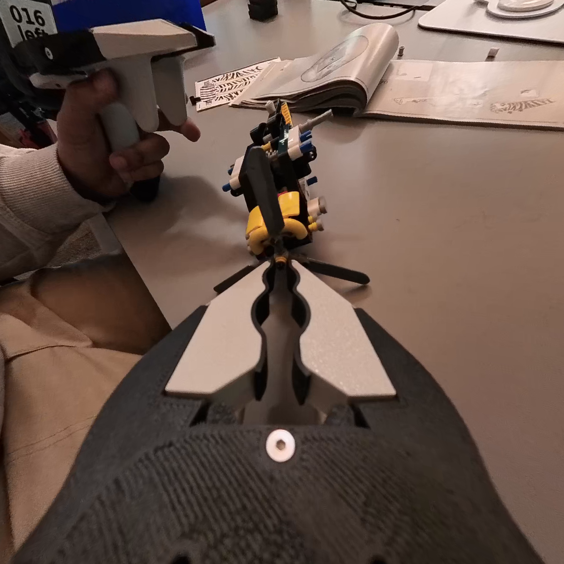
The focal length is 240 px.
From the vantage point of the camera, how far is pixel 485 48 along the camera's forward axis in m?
0.302

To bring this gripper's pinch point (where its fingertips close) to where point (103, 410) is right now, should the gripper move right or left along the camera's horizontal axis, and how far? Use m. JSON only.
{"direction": "left", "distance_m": 0.045}

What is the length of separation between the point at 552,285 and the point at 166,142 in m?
0.333

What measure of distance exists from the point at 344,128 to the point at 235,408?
30.4 centimetres

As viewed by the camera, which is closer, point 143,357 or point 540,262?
point 143,357

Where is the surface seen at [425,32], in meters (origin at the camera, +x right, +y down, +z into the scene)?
(0.213, -0.371, 0.352)

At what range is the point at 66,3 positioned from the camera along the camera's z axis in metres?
0.366

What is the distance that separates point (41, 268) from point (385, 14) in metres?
0.664

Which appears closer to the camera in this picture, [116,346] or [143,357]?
[143,357]

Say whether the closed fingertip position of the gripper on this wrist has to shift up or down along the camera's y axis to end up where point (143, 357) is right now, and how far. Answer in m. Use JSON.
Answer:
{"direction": "down", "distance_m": 0.038}

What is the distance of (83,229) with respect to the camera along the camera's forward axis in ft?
4.499

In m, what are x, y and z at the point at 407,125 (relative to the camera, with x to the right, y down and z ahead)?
(0.136, -0.169, 0.255)

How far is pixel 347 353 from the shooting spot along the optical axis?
75mm

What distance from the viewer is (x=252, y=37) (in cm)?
45.6

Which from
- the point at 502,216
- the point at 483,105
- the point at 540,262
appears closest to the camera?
the point at 540,262

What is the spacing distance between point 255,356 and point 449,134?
29.5 cm

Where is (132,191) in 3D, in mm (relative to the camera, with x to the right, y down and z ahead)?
(-162, -98, 257)

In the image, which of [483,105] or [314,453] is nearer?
[314,453]

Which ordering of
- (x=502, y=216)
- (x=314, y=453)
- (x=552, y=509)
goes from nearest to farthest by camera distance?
(x=314, y=453)
(x=552, y=509)
(x=502, y=216)

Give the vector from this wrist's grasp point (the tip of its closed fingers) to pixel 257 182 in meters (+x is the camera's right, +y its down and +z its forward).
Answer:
(-0.013, -0.037, -0.031)

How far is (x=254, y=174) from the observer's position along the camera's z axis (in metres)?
0.121

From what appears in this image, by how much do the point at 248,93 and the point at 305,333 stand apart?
39.6 centimetres

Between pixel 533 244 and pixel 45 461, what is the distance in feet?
1.253

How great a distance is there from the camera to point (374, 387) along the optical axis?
6.5 centimetres

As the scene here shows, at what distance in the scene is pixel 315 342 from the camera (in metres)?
0.079

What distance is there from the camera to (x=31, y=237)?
251mm

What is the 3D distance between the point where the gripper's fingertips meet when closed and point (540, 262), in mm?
177
